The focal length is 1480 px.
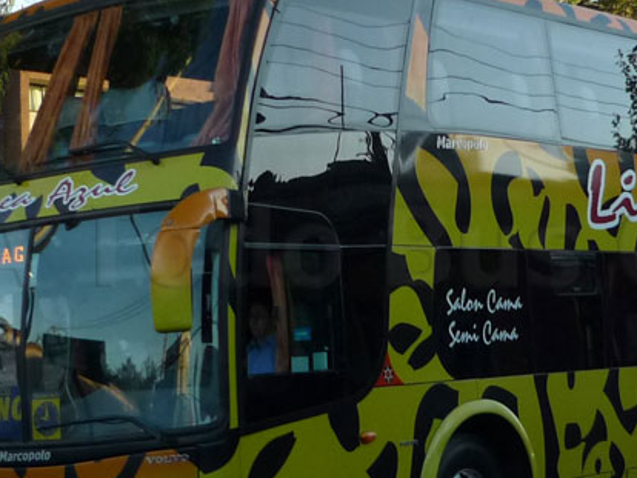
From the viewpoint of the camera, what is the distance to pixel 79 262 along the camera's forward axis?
27.3 feet

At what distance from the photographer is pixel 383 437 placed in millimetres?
8845

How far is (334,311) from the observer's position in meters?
8.63

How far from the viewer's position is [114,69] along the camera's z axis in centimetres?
892

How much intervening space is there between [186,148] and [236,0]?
969 millimetres

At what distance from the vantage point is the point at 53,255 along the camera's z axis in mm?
8395

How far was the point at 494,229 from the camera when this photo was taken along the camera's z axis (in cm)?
990

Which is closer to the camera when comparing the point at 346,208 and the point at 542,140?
the point at 346,208

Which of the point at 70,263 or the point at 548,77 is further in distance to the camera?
the point at 548,77

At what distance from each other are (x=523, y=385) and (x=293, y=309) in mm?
2322

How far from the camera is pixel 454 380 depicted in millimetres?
9440

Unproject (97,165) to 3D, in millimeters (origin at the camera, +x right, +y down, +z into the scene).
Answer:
(-1255, -421, 8513)

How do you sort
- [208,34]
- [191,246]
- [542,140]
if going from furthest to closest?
[542,140] → [208,34] → [191,246]

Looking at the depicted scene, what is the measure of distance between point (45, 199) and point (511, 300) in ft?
10.7

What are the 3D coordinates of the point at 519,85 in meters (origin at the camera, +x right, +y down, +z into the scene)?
(1.41, -1.09, 10.34)

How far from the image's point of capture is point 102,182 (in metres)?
8.39

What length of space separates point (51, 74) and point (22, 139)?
1.67ft

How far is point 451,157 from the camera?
9.65 m

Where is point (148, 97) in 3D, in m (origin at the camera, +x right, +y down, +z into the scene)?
(-0.98, -0.82, 8.64)

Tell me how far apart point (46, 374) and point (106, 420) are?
49cm

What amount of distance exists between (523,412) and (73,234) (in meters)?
3.41

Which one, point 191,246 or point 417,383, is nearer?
point 191,246

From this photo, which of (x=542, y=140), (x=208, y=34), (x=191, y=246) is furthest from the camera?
(x=542, y=140)
